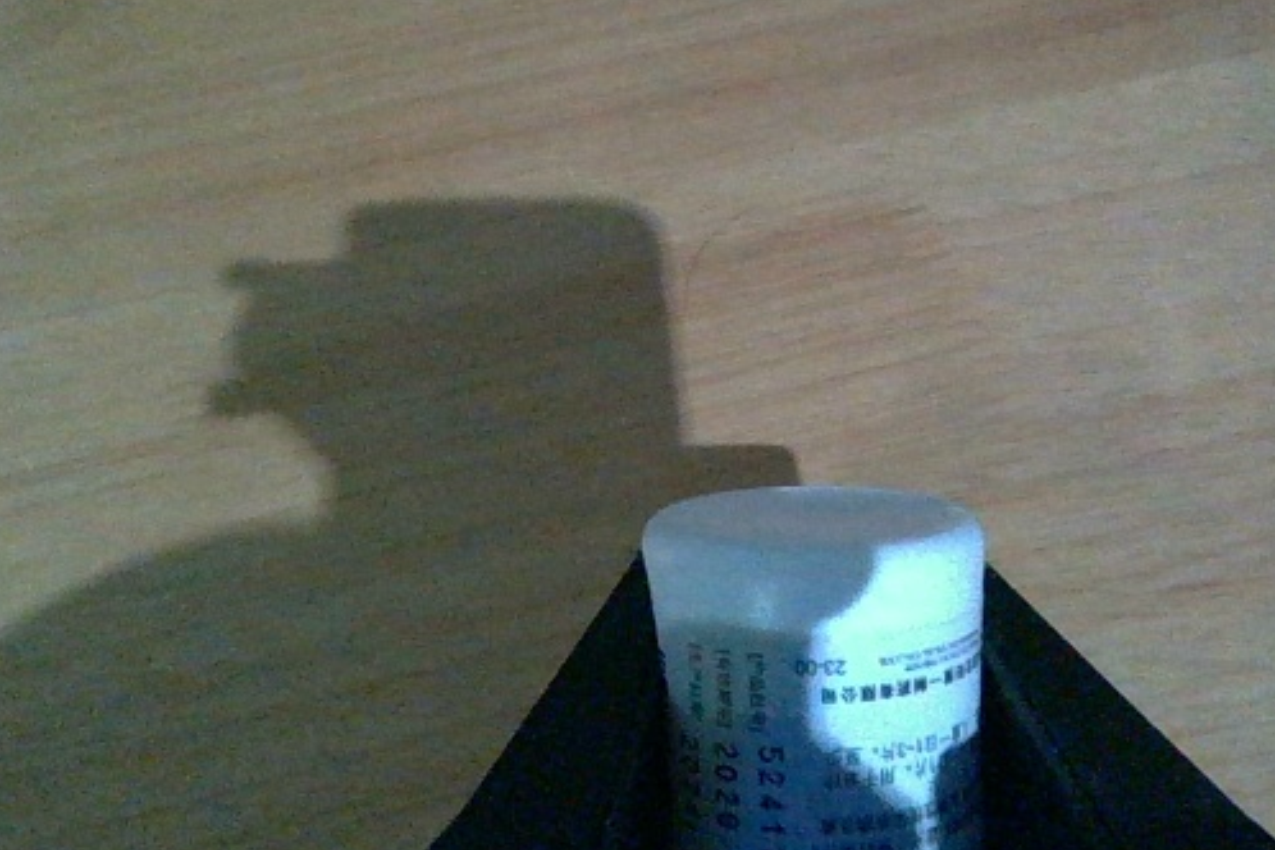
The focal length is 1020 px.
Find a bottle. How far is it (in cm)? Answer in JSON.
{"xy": [817, 608], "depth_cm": 7.4}
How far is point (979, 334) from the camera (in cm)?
14.7
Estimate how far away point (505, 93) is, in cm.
17.6
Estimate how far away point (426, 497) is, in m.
0.139
